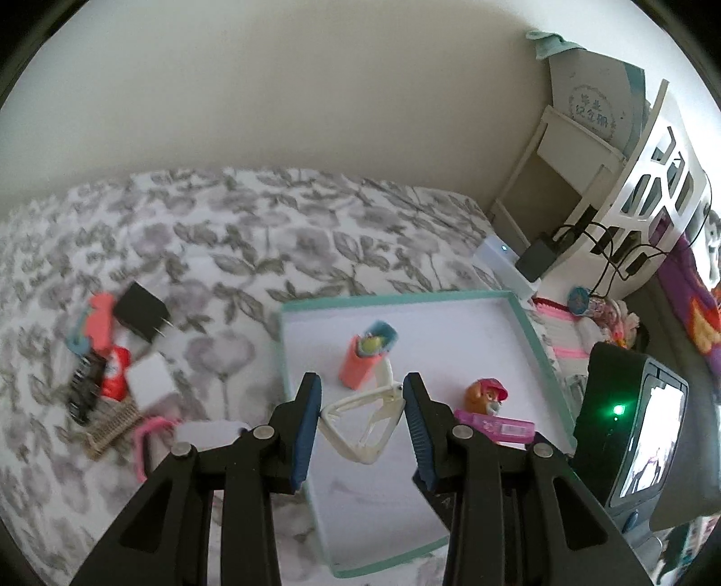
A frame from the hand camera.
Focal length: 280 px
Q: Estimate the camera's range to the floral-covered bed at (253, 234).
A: around 298 mm
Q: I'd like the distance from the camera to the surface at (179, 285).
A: around 246 mm
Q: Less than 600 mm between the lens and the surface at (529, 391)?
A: yes
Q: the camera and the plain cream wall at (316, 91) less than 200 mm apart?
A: no
